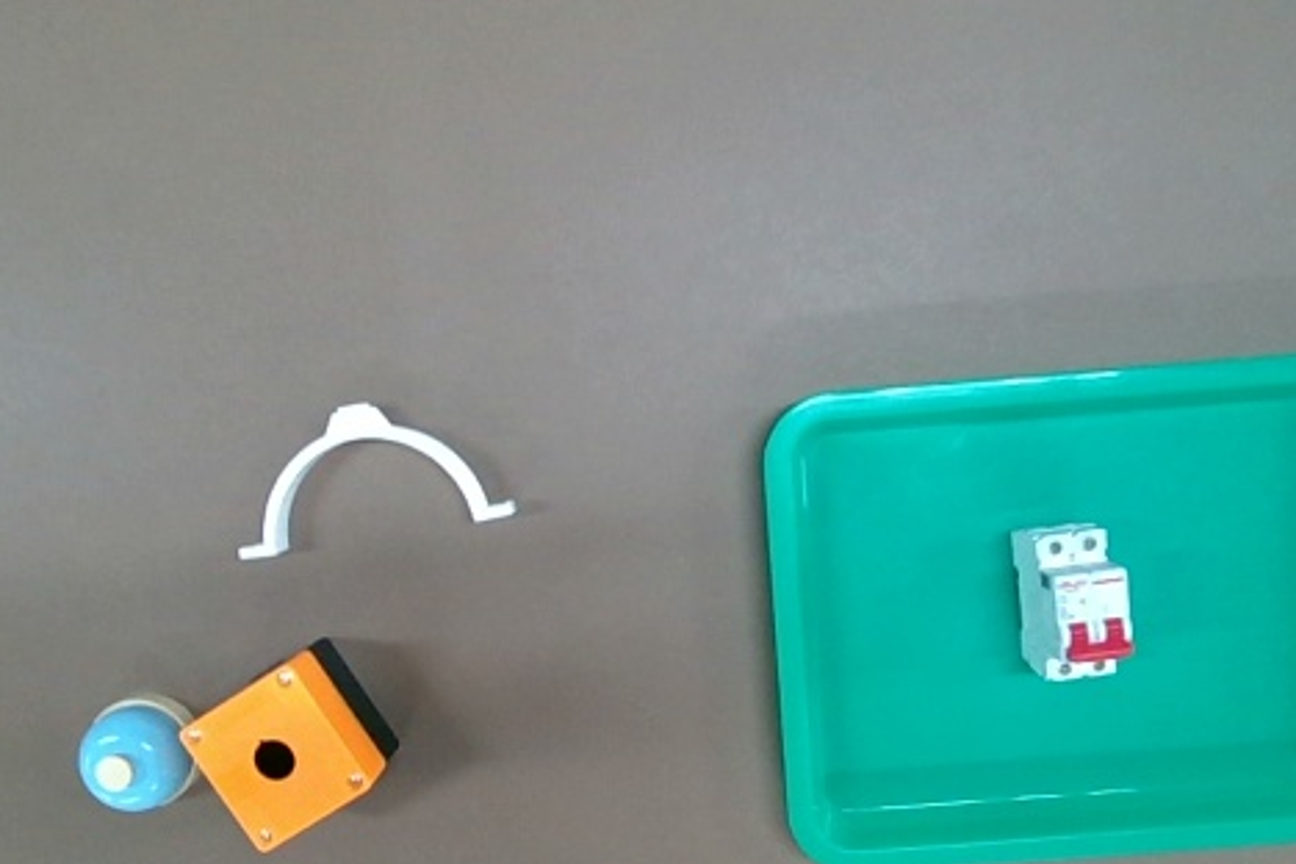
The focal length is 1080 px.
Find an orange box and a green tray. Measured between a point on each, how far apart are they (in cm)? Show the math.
Orange box: pixel (300, 743), depth ≈ 54.8 cm
Green tray: pixel (1247, 480), depth ≈ 57.6 cm
Offset across the image ≈ 52.0 cm
Depth offset = 57.6 − 54.8 = 2.8 cm
Straight-line distance = √(offset across the image² + depth offset²) = √(52.0² + 2.8²) = 52.1 cm
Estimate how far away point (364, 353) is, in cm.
58.0
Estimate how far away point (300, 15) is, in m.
0.554
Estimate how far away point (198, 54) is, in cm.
55.8
